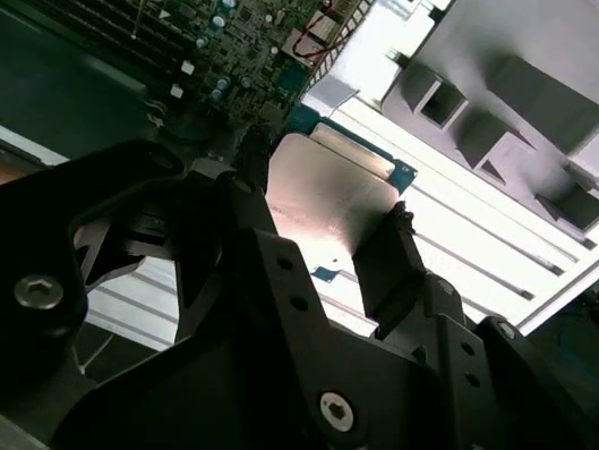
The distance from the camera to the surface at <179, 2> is 30.8 centimeters.
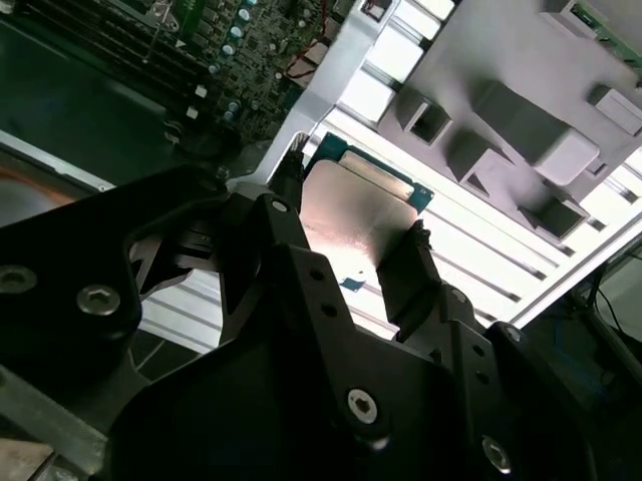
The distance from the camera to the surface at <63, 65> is 30.4 centimeters.
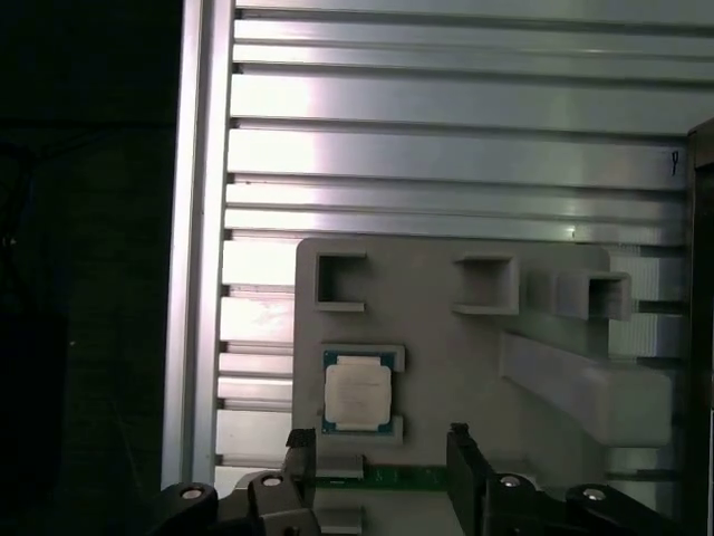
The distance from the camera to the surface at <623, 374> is 16.6 centimeters.
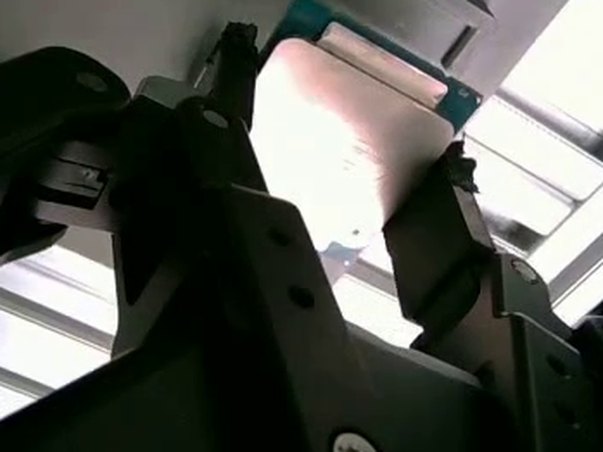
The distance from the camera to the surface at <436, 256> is 13.7 centimeters.
